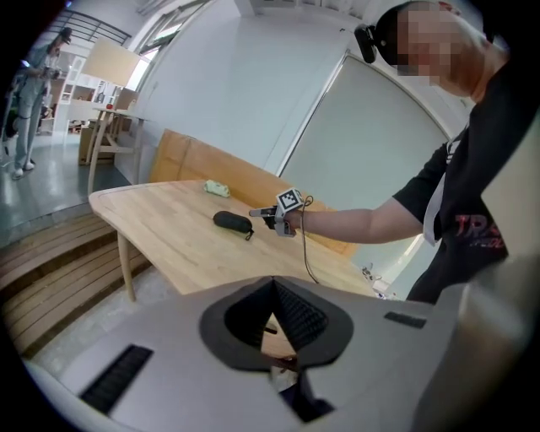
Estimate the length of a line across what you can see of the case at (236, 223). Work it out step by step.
Actual size ≈ 17.4 cm
Endpoints: (215, 214), (253, 232)
Size in the image = √((253 − 215)² + (232 − 214)²) = 42 px
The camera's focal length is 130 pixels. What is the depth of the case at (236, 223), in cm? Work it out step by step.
Distance = focal length × actual size / size in the image = 130 × 17.4 / 42 = 53.9 cm
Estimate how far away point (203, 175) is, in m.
0.907
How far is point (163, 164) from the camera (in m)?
0.916
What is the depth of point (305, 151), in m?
0.969
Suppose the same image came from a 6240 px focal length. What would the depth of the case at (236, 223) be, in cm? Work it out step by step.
Distance = focal length × actual size / size in the image = 6240 × 17.4 / 42 = 2585.1 cm
